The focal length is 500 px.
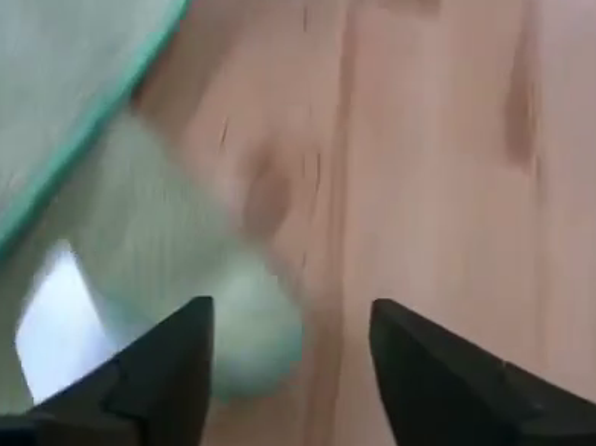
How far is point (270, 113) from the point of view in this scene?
7.10 inches

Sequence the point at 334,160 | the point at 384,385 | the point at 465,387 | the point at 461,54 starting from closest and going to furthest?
the point at 465,387, the point at 384,385, the point at 334,160, the point at 461,54

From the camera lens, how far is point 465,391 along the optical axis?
6.9 cm

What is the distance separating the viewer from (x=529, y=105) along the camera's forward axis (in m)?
0.21

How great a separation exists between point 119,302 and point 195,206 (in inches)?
1.57

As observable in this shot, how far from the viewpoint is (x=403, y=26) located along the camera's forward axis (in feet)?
0.67

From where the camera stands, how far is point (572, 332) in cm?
18.6

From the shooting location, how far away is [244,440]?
0.485 ft

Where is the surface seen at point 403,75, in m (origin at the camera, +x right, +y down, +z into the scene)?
(0.041, -0.058, 0.199)

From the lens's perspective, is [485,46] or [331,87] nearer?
[331,87]

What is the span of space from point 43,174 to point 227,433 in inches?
3.97

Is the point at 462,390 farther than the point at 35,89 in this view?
No

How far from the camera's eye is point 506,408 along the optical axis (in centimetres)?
6.2

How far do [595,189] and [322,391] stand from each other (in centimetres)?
13.8

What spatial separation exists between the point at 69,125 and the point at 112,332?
0.233 ft

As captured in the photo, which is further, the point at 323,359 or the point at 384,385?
the point at 323,359

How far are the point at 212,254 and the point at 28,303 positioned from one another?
5.9 cm

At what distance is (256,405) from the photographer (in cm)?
15.2

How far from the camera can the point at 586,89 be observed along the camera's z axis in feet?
0.72

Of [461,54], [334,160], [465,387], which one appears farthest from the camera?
[461,54]

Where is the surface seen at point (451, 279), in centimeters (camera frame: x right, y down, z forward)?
(5.4, 2.0, 18.0)

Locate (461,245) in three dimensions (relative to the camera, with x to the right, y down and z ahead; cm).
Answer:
(5.9, 0.8, 18.5)

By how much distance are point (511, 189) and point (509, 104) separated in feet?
0.12
